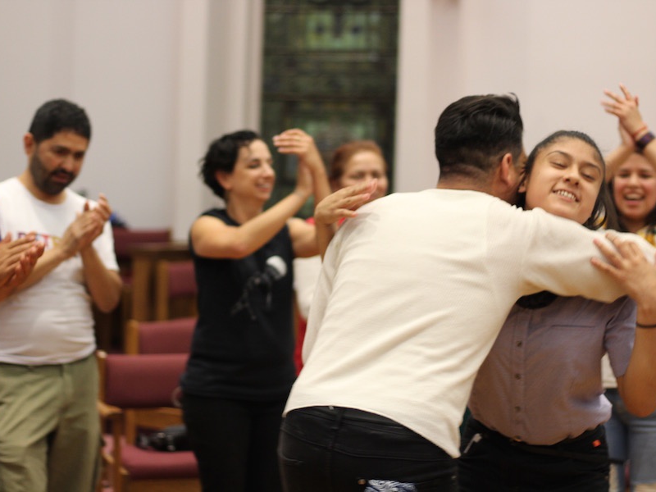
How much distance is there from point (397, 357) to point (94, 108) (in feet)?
24.1

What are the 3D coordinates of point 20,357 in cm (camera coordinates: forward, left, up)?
(325, 109, -39)

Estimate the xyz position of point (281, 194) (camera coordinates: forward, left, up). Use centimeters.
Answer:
(871, 44, 49)

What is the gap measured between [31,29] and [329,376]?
722 cm

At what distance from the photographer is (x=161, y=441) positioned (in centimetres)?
403

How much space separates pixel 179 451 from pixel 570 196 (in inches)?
98.0

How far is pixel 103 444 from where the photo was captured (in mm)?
3678

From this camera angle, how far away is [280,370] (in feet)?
10.7

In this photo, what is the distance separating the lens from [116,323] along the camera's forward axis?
699cm

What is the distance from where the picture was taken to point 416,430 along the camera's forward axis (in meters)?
1.81

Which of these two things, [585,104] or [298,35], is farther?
[298,35]

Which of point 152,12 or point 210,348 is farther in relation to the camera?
point 152,12

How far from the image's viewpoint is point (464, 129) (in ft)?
6.64

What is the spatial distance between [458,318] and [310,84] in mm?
7102

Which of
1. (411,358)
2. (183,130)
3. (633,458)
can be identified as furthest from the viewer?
(183,130)

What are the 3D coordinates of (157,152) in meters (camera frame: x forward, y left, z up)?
(8.82, 1.63, 0.89)

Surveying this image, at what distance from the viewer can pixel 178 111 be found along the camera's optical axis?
27.0 feet

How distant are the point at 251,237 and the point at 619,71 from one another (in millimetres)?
3929

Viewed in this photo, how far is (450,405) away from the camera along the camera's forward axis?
6.03 feet

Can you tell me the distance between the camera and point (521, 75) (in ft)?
21.1

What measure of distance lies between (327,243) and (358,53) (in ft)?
21.4

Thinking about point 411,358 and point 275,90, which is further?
point 275,90

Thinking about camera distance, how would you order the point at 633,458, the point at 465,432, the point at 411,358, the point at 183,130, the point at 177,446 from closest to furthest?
the point at 411,358 → the point at 465,432 → the point at 633,458 → the point at 177,446 → the point at 183,130
